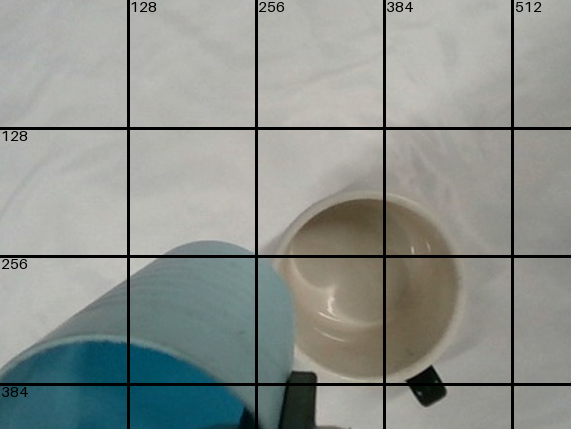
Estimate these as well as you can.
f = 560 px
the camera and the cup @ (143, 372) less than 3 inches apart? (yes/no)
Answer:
No
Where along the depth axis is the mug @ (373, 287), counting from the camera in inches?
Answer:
13.4 inches
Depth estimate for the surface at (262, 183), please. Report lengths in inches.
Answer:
13.4 inches
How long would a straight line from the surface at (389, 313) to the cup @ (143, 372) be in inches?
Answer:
7.3 inches
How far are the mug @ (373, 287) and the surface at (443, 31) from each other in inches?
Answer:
6.3 inches
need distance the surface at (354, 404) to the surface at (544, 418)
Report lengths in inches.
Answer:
4.9 inches
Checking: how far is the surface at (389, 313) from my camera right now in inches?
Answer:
13.4 inches
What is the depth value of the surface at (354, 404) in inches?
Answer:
13.9 inches
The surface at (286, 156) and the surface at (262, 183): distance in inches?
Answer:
0.9 inches
